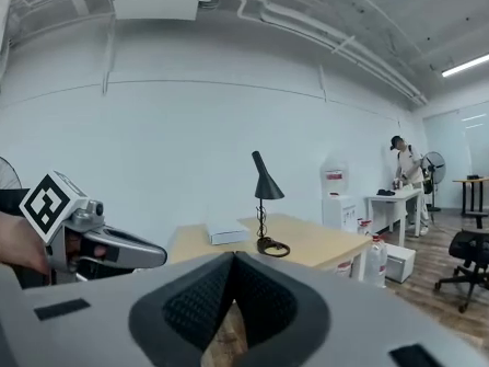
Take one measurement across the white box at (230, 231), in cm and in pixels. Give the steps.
Real span: about 24.7 cm
Endpoints: (207, 234), (249, 230)
Span in pixels = sqrt((249 - 207)^2 + (234 - 230)^2) = 42 px
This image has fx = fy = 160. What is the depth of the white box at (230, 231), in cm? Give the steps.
Depth = focal length * real span / span in pixels = 160 * 24.7 / 42 = 94.1 cm
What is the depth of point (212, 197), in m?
1.489
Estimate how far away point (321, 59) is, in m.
2.105
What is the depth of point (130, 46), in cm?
133.7
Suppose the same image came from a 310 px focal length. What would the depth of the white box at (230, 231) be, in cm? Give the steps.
Depth = focal length * real span / span in pixels = 310 * 24.7 / 42 = 182.3 cm
